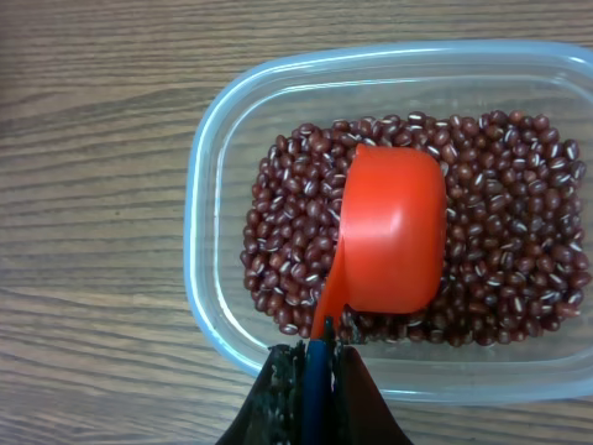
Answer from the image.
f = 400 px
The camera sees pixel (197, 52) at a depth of 0.237 metres.
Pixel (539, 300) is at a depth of 0.143 metres.
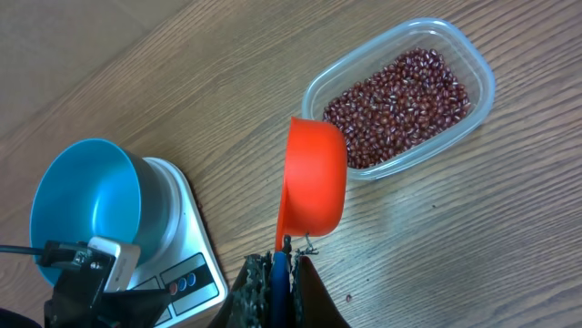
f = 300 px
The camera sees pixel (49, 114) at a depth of 0.536 metres.
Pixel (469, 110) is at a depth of 0.270 metres.
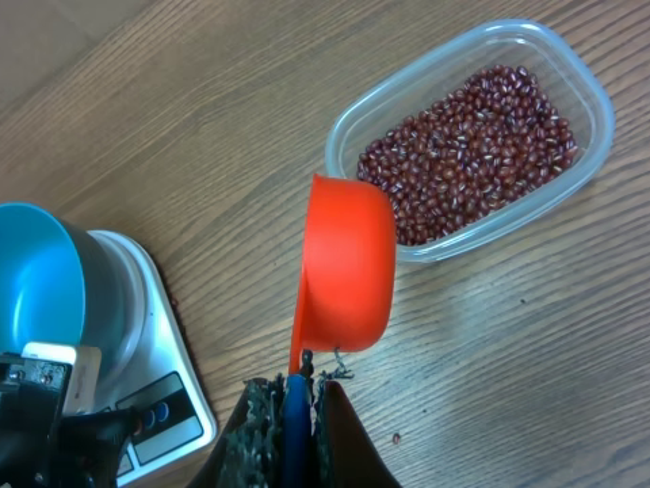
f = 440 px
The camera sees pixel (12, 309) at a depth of 0.380 metres.
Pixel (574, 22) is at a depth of 0.330 metres.
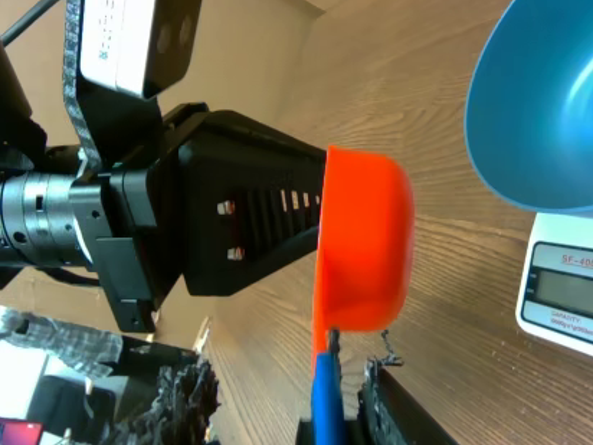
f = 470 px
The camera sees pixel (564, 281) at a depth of 0.300 metres.
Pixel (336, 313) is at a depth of 0.149 metres.
